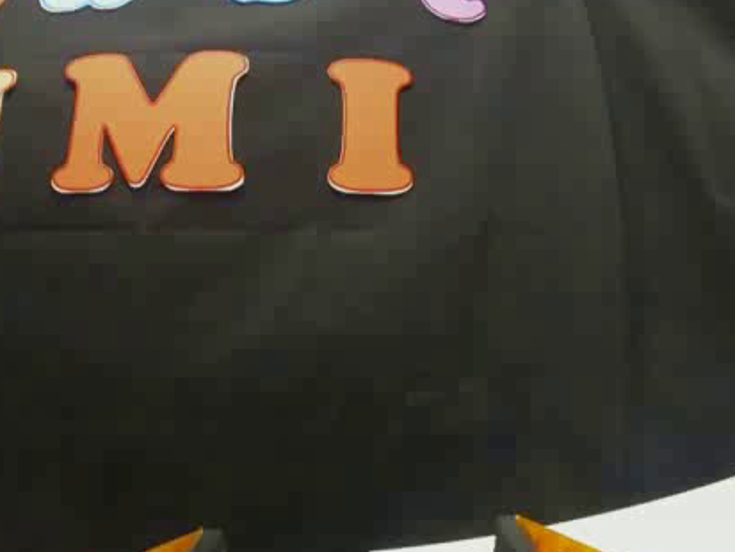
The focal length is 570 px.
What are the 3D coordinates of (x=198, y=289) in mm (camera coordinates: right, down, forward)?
(-338, 30, 1115)

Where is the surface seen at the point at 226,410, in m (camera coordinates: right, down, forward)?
(-0.288, 0.315, 1.125)

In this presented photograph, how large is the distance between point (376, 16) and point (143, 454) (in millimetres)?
1219

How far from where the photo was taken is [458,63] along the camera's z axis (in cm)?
121.3

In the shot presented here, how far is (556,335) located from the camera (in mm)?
1223

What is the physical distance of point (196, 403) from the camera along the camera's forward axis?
1.116m

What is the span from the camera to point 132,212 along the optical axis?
109.2 centimetres

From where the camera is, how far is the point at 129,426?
3.596 feet

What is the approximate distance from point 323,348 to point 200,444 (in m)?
0.352

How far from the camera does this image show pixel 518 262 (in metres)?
1.219

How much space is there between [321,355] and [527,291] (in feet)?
1.544

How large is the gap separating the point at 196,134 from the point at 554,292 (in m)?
0.857

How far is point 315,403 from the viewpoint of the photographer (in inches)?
45.33

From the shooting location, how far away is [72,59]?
1.070m

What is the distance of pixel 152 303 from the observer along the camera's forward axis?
110.1cm

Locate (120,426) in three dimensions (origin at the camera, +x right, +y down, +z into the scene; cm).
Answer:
(-52.1, 36.2, 109.3)

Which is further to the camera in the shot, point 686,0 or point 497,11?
point 497,11

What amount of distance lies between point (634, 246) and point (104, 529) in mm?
1439

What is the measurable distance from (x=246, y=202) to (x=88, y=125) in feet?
1.319
